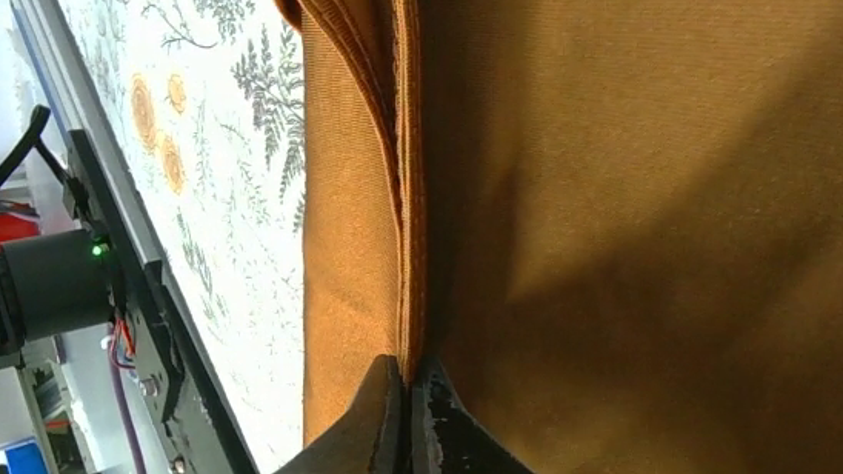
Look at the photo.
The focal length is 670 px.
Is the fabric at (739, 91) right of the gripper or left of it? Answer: right
